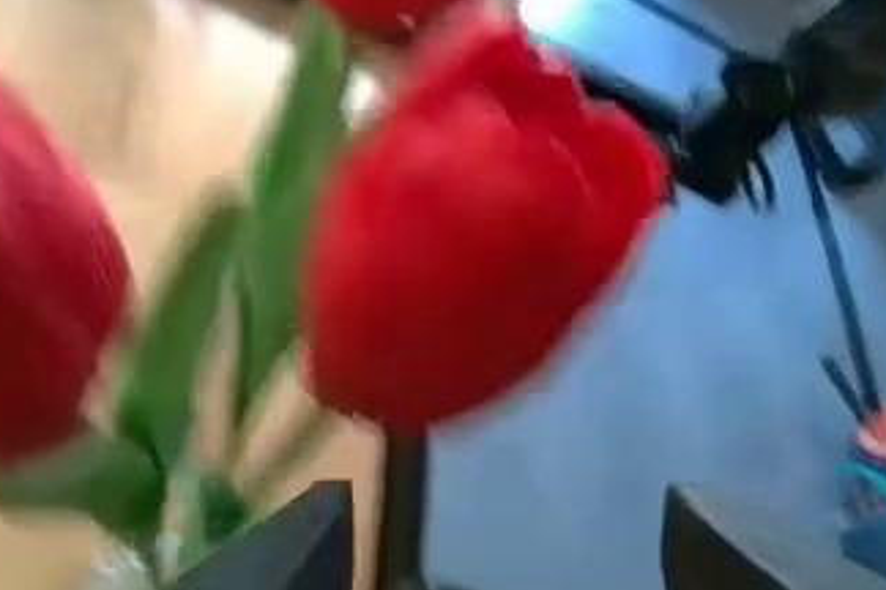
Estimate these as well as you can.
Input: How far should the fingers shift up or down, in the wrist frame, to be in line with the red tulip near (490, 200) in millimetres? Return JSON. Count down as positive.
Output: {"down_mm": -36}
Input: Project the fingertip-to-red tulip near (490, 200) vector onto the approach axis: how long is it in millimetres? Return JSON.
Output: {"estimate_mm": 24}
